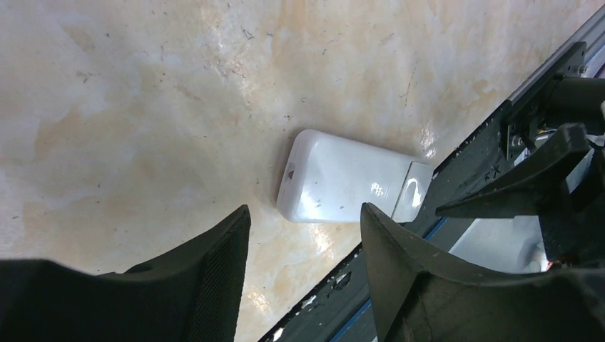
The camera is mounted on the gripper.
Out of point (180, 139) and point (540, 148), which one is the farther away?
Point (540, 148)
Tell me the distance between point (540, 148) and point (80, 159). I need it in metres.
~0.263 m
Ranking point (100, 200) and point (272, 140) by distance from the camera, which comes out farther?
Point (272, 140)
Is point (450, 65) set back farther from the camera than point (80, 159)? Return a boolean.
True
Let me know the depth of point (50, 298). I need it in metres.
~0.036 m
